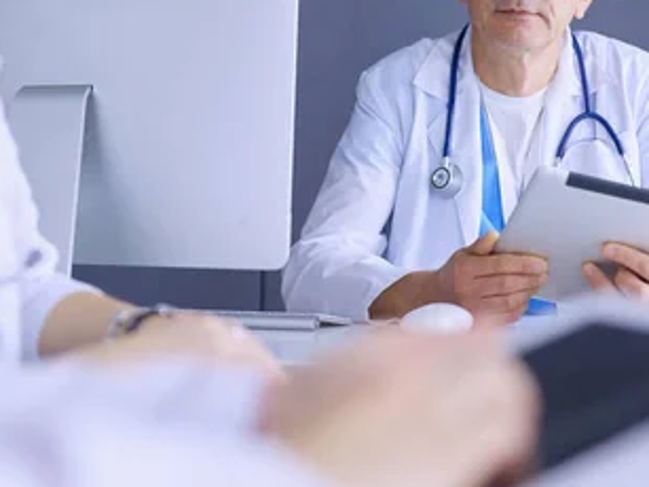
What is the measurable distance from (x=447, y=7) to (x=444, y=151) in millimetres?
793

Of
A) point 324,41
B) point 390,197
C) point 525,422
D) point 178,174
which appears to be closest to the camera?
point 525,422

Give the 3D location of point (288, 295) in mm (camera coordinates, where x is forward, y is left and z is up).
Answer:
(2220, 61, -88)

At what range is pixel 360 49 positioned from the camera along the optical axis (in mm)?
3145

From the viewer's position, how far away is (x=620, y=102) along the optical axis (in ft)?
8.34

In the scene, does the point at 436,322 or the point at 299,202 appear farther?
the point at 299,202

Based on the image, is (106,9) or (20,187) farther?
(106,9)

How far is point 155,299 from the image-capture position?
3093mm

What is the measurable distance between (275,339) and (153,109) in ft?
0.98

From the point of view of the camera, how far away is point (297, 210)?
3.16 metres

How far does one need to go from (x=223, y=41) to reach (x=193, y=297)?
1.74m

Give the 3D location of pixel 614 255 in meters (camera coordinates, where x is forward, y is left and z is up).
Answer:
(1.66, -0.37, -0.01)

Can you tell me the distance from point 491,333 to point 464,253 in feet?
3.88

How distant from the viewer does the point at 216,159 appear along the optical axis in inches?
57.6

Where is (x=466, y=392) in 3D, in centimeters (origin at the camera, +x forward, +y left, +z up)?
(51, -6, -6)

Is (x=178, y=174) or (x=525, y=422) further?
(x=178, y=174)

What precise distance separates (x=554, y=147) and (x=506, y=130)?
115mm

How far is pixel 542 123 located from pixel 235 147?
1.19 m

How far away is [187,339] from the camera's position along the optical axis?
1.01 meters

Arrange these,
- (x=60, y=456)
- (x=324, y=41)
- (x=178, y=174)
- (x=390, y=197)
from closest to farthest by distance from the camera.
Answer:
(x=60, y=456)
(x=178, y=174)
(x=390, y=197)
(x=324, y=41)

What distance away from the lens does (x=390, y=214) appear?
2515 mm

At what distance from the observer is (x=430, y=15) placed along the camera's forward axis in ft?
10.4

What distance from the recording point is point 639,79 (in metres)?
2.58
